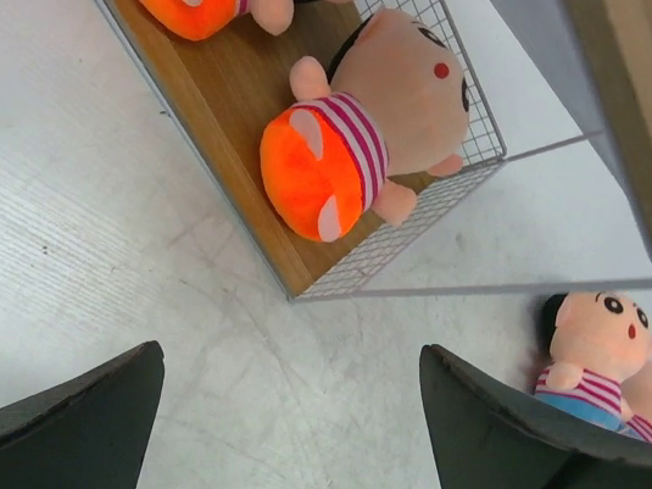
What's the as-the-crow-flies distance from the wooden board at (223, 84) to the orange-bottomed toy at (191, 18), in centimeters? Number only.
5.6

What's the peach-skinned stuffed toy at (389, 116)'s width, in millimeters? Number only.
98

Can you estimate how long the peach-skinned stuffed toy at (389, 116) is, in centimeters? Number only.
15.2

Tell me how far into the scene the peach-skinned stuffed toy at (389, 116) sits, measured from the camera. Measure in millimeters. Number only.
297

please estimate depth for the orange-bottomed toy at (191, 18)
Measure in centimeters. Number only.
26.9

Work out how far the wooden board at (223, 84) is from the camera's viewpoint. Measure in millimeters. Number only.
323

